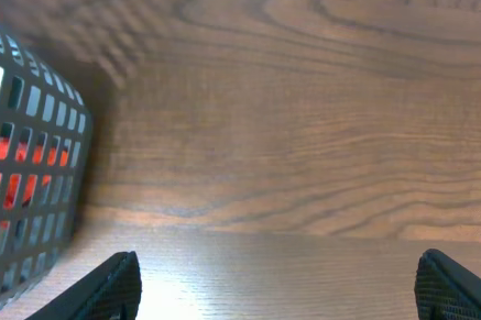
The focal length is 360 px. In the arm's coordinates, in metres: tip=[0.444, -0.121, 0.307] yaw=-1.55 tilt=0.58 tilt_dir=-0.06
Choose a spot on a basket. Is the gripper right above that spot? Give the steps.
Basket: at (12, 120)
Where the gripper would land: (267, 223)
Gap right in the picture ≈ -0.195 m
Gap up in the picture ≈ 0.083 m
Picture right, in the arm's axes = (cos(yaw), sin(yaw)) = (cos(-1.55), sin(-1.55)) = (0.021, -1.000)
Picture up, in the arm's axes = (-sin(yaw), cos(yaw)) = (1.000, 0.021)
Move = gap right × picture right + gap up × picture up = -0.195 × (0.021, -1.000) + 0.083 × (1.000, 0.021) = (0.079, 0.197) m
New position = tip + move = (0.444, -0.121) + (0.079, 0.197) = (0.523, 0.076) m
Length of the move = √(0.079² + 0.197²) = 0.212 m
Lined up (within 0.02 m)? 0.212 ≥ 0.02, so no
